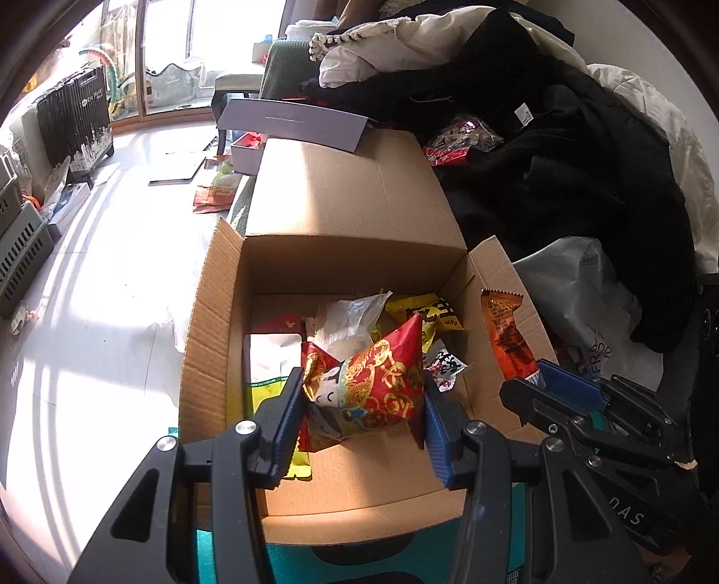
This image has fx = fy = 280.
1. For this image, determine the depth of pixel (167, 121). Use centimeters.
I'd estimate 119.0cm.
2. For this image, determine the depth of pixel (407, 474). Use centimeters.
I'd estimate 21.8cm.
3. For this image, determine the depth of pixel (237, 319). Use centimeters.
I'd estimate 20.0cm.
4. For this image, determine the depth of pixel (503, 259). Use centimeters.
I'd estimate 24.0cm.
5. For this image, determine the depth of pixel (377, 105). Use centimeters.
I'd estimate 41.1cm.
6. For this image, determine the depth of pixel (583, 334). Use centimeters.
I'd estimate 29.1cm.
